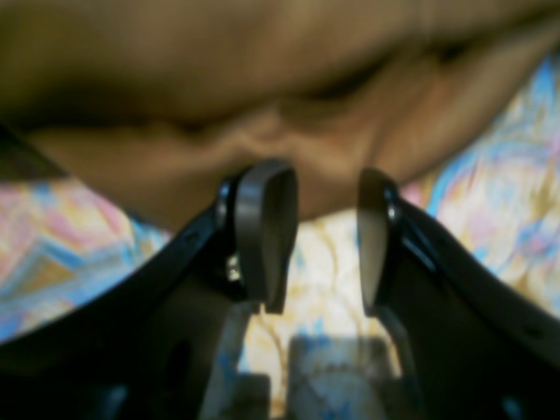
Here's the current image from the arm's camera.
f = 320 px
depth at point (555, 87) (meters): 0.131
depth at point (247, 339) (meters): 0.114
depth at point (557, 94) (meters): 0.130
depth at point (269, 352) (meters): 0.113
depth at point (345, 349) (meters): 0.110
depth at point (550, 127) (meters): 0.124
